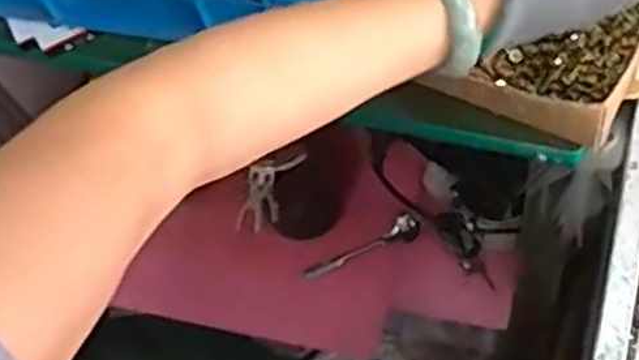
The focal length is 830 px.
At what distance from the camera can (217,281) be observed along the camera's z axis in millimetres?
1037

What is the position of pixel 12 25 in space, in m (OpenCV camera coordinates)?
(-0.247, -0.126, 0.752)

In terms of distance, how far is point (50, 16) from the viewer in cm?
73.3

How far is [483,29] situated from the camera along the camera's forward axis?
0.464 m

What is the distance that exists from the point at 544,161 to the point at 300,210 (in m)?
0.455

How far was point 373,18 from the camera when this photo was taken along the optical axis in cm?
44.0

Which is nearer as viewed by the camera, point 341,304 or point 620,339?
point 620,339

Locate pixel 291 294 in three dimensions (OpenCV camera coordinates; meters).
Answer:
(-0.032, 0.140, 1.031)

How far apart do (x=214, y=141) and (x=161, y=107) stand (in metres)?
0.030

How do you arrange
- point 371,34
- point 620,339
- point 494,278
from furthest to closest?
point 494,278 > point 620,339 > point 371,34

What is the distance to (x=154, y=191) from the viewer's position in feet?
1.253

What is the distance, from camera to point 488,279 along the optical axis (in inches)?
38.48

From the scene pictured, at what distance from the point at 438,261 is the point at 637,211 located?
0.431 meters

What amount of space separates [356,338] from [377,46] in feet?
2.069

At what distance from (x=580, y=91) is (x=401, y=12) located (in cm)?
21.4

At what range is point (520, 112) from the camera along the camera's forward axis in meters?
0.607

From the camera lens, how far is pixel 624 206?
1.935 ft

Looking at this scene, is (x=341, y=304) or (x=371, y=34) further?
(x=341, y=304)

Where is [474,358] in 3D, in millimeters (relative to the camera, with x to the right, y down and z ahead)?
(226, 262, 1187)

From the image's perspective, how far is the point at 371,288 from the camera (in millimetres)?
1016

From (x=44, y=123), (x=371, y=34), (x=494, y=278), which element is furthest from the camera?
(x=494, y=278)

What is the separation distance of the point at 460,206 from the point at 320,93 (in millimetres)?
523
